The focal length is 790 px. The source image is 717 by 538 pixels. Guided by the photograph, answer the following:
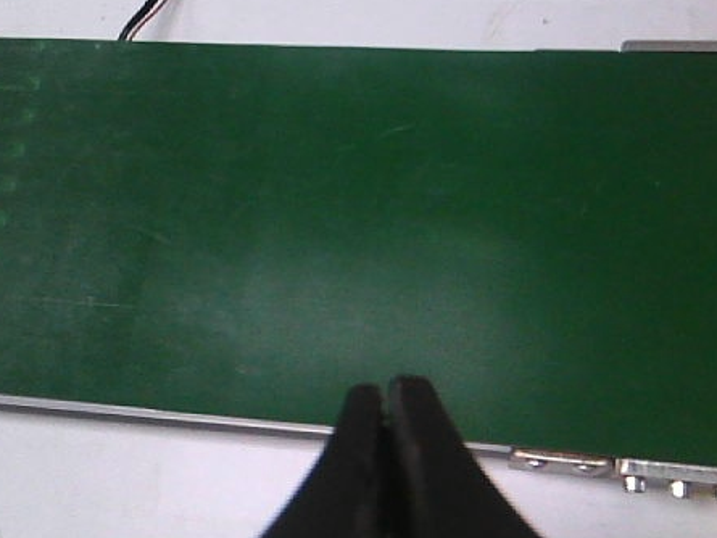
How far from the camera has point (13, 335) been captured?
11.90 inches

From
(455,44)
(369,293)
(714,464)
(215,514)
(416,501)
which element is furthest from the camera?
(455,44)

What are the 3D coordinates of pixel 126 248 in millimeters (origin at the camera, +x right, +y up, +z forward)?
(-88, 8, 306)

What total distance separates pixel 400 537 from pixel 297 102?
241 millimetres

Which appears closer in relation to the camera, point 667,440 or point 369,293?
point 667,440

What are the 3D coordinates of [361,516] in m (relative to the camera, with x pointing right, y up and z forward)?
(0.000, -0.025, 0.081)

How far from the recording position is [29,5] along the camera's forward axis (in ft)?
1.422

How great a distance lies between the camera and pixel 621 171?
28.4 centimetres

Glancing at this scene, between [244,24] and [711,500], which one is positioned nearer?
[711,500]

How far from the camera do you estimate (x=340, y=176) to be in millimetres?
301

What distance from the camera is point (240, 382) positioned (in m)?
0.285

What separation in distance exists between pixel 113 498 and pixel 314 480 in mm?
290

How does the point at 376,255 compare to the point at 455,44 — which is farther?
the point at 455,44

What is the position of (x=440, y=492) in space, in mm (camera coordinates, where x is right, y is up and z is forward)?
(9, -23, 83)

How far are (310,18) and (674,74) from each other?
0.627 ft

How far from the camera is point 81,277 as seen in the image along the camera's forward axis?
0.305m

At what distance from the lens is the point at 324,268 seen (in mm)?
292

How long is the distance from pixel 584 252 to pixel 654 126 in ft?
0.182

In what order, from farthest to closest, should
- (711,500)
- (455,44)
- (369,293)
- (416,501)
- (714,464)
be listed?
(455,44)
(711,500)
(369,293)
(714,464)
(416,501)

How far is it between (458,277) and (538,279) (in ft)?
0.093

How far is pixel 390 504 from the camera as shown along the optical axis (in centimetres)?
9.2

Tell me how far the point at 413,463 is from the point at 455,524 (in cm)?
1.3

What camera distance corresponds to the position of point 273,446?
345 mm
